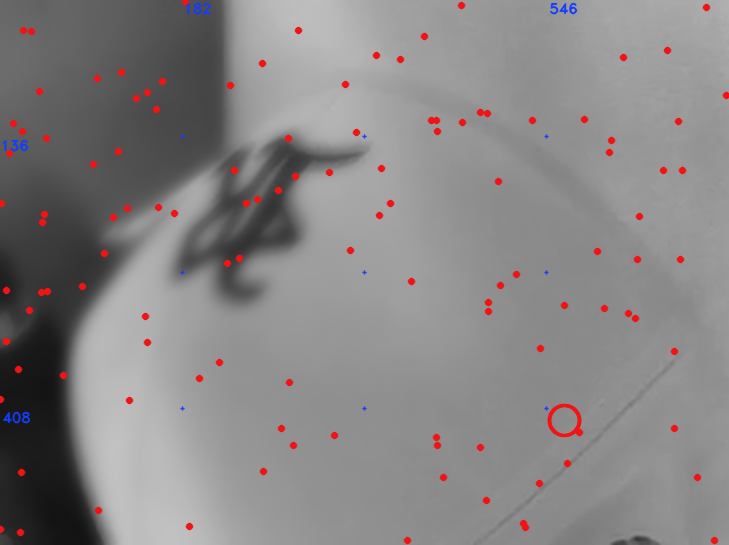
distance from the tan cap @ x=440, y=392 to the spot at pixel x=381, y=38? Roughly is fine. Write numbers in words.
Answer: Seven centimetres.
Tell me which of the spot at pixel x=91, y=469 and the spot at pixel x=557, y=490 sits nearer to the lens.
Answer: The spot at pixel x=557, y=490.
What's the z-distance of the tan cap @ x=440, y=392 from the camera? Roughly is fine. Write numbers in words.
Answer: Twenty centimetres.
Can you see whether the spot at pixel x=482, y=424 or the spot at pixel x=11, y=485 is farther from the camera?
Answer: The spot at pixel x=11, y=485.
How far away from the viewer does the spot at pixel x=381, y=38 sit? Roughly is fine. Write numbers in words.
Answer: Twenty-two centimetres.
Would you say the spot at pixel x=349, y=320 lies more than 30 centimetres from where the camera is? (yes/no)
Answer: No.
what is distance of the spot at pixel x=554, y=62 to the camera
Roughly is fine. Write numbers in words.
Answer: Twenty centimetres.
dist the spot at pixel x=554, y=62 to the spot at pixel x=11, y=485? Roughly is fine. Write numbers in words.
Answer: Seventeen centimetres.
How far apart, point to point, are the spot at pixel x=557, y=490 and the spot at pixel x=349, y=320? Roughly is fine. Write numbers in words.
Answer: Five centimetres.
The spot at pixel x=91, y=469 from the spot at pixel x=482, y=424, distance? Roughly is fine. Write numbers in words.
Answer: Ten centimetres.
